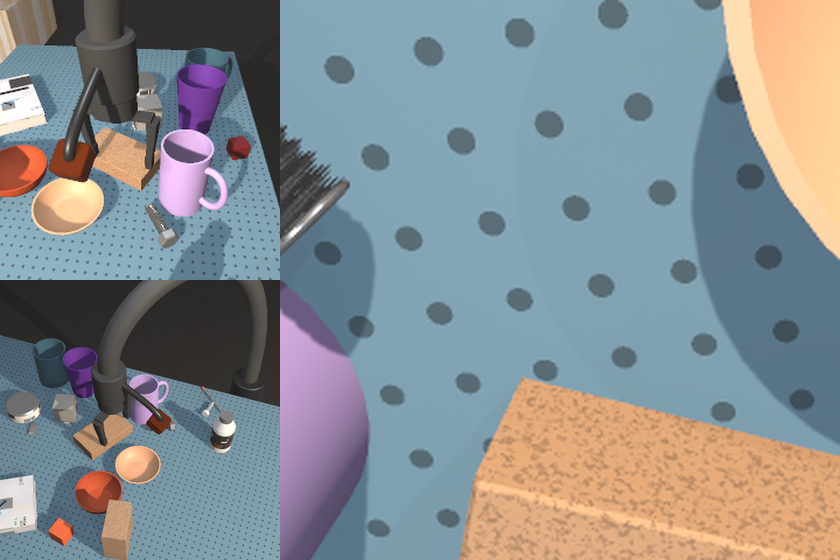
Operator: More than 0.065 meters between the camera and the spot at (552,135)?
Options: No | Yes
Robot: Yes
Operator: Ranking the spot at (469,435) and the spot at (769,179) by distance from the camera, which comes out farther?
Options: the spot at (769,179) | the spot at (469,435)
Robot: the spot at (469,435)
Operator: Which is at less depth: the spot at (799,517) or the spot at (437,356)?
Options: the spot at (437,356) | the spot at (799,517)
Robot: the spot at (799,517)
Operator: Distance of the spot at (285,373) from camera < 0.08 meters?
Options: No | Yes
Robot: No
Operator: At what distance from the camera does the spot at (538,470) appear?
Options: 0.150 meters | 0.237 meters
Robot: 0.150 meters
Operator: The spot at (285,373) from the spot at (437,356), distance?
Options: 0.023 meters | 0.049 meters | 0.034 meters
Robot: 0.023 meters
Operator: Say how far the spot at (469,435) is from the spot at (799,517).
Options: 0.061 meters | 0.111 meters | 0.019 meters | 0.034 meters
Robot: 0.061 meters
